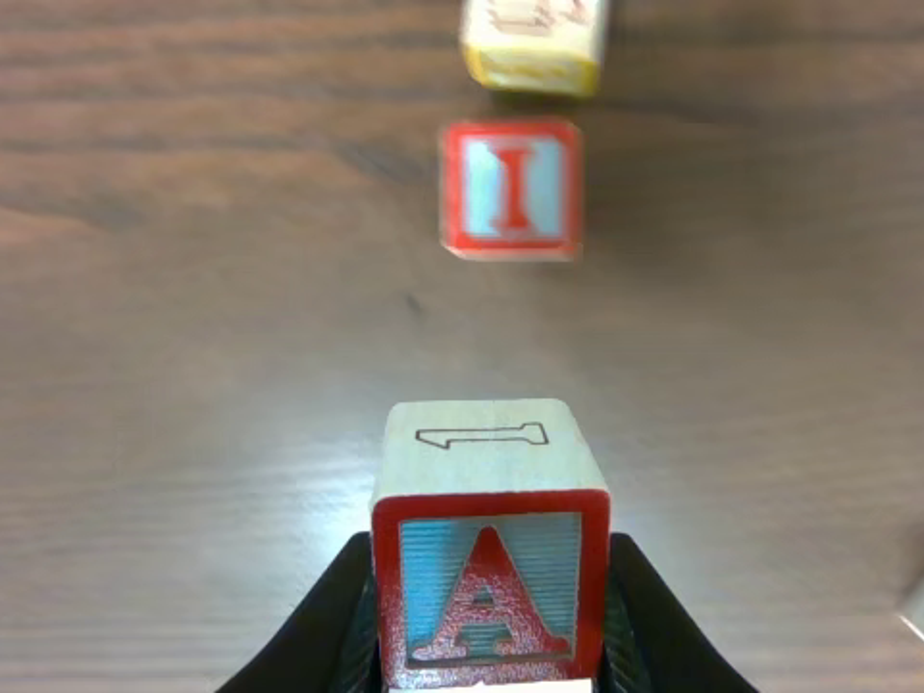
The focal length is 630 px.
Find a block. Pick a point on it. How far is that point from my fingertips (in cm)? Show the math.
Where the fingertips would meet: at (480, 569), depth ≈ 9.5 cm
Block: at (491, 497), depth ≈ 7.5 cm
Ahead = object depth − fingertip depth = 7.5 − 9.5 = -2.0 cm
Right of the fingertips ≈ 0.2 cm
Down from the fingertips ≈ -1.6 cm
Total distance = √(ahead² + right² + down²) = √((-2.0)² + 0.2² + (-1.6)²) = 2.6 cm
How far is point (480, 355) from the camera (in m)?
0.177
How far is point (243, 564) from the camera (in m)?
0.191
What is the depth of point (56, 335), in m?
0.188
